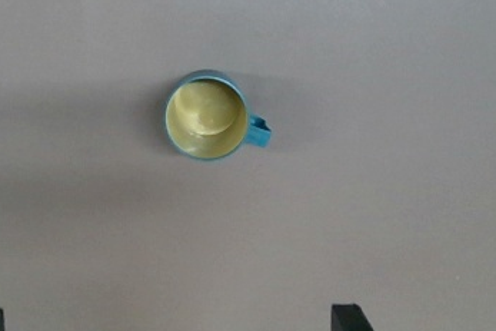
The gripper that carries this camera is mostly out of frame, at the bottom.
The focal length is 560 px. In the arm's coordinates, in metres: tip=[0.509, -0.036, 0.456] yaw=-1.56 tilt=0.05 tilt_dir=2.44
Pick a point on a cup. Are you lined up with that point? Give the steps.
Cup: at (209, 119)
Where the gripper would land: (204, 106)
Offset right in the image ≈ 0.005 m
Offset up in the image ≈ -0.016 m
Image right, in the arm's axes = (cos(yaw), sin(yaw)) = (cos(-1.56), sin(-1.56)) = (0.011, -1.000)
Image up, in the arm's axes = (-sin(yaw), cos(yaw)) = (1.000, 0.011)
Move = offset right × image right + offset up × image up = 0.005 × (0.011, -1.000) + (-0.016) × (1.000, 0.011) = (-0.016, -0.005) m
New position = tip + move = (0.509, -0.036) + (-0.016, -0.005) = (0.493, -0.041) m
Distance to move = √((-0.016)² + (-0.005)²) = 0.017 m
Lined up (within 0.02 m)? 0.017 < 0.02, so yes
